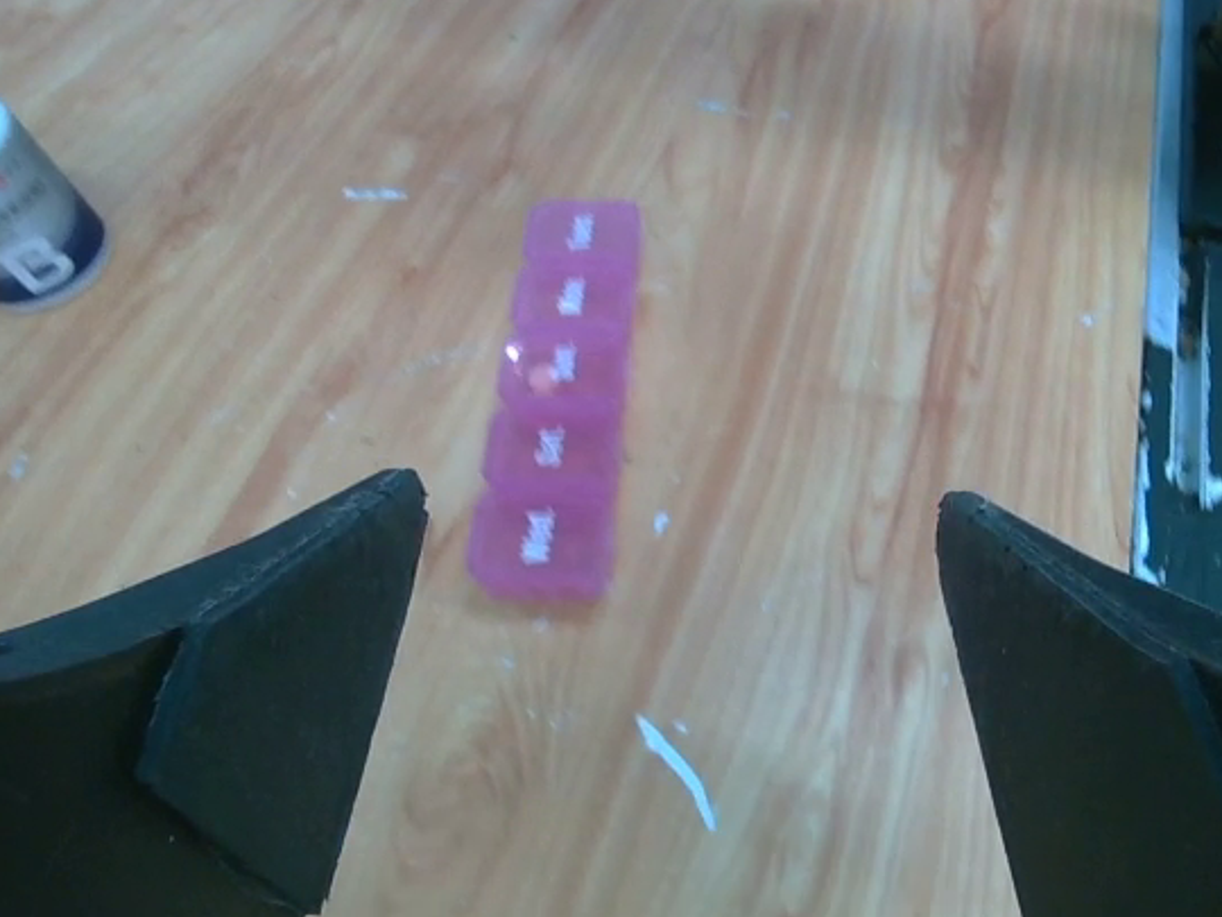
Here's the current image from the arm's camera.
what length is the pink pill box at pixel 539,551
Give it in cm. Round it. 4
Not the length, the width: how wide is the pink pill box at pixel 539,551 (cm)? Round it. 3
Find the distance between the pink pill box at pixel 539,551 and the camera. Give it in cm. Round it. 24
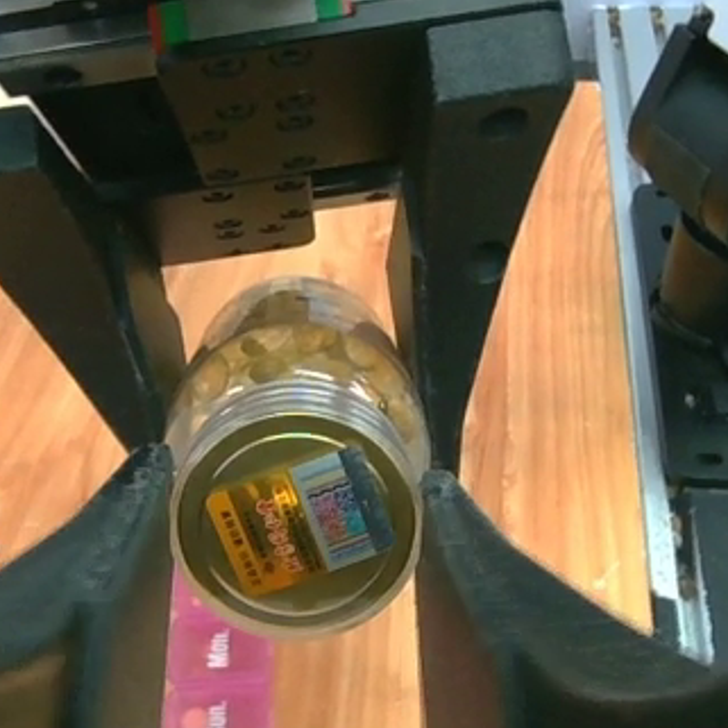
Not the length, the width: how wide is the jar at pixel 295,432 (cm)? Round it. 4
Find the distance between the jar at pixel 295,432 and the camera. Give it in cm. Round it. 13
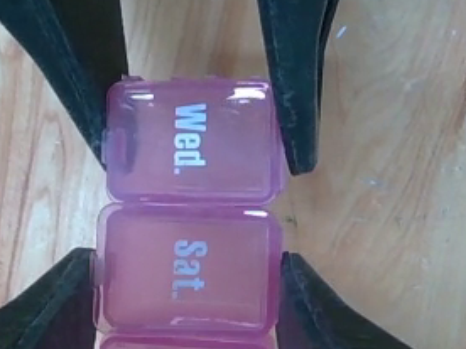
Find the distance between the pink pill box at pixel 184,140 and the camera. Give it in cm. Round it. 14
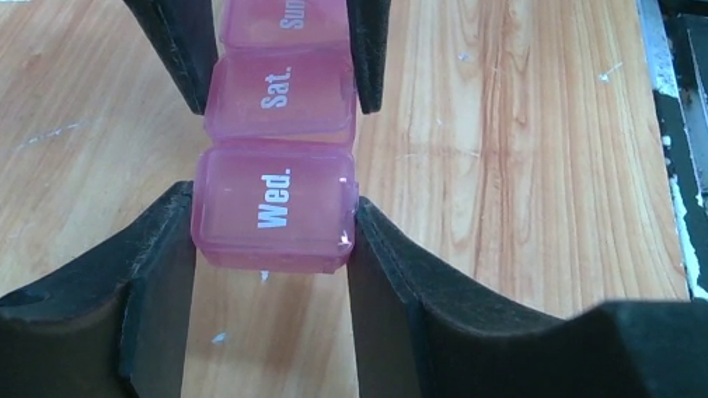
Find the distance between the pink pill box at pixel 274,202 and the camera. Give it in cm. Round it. 13
